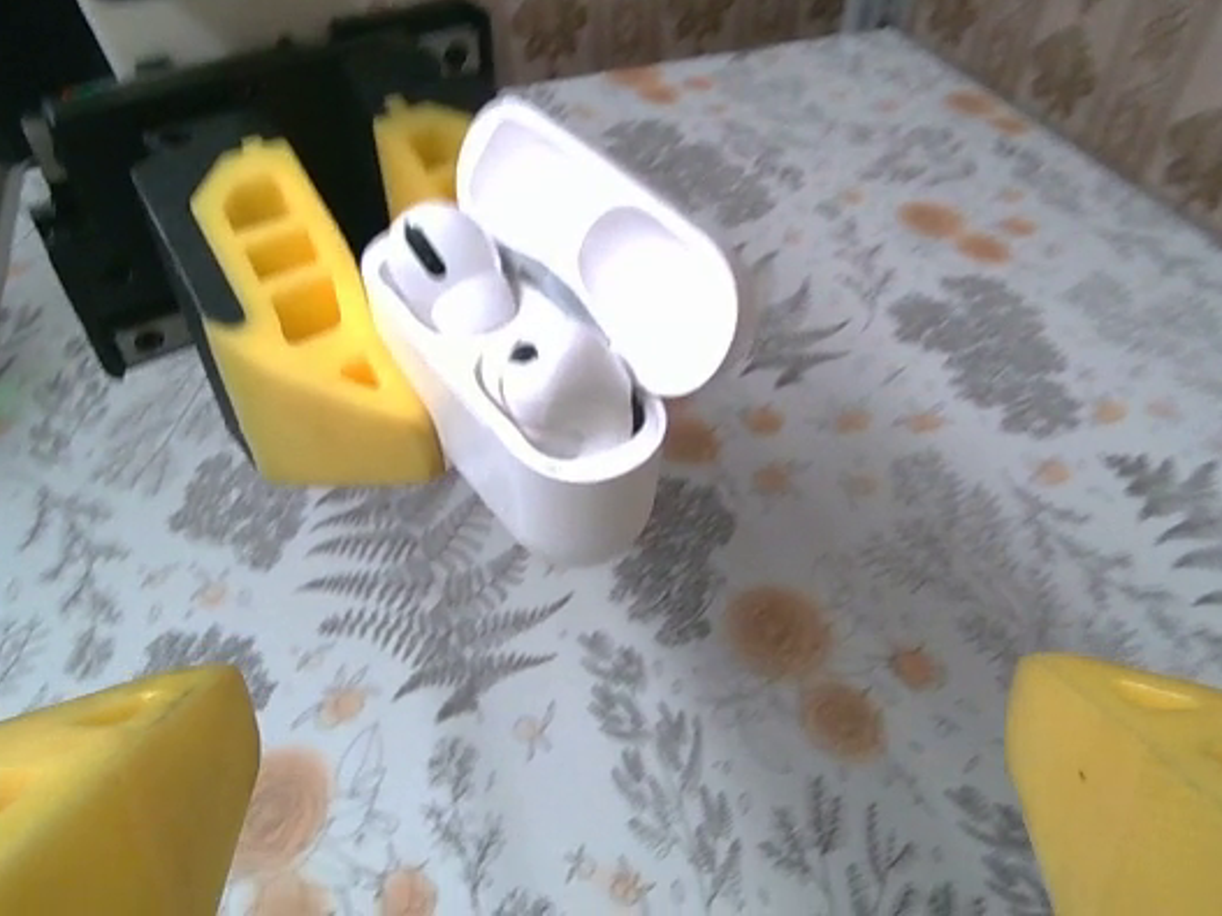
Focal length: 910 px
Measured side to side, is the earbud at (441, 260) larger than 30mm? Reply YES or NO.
NO

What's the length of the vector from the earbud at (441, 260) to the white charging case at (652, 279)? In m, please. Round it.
They're about 0.03m apart.

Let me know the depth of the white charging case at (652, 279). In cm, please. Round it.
Approximately 12cm.

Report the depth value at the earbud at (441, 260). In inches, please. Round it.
Maybe 5in.

